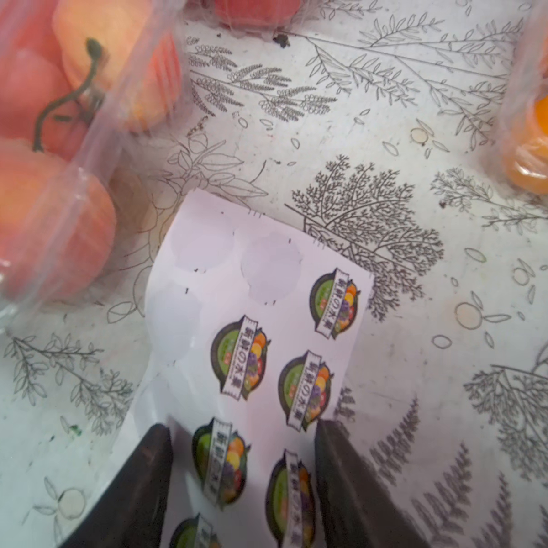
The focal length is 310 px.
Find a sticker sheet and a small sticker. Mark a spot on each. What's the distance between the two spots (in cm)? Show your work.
Sticker sheet: pixel (257, 299), depth ≈ 9.7 cm
Small sticker: pixel (220, 450), depth ≈ 8.5 cm
Gap across the image ≈ 3.9 cm
Depth gap = 9.7 - 8.5 = 1.2 cm
Total distance = √(gap across the image² + depth gap²) = √(3.9² + 1.2²) = 4.1 cm
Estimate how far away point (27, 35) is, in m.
0.098
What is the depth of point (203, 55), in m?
0.148
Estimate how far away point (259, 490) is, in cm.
8.2
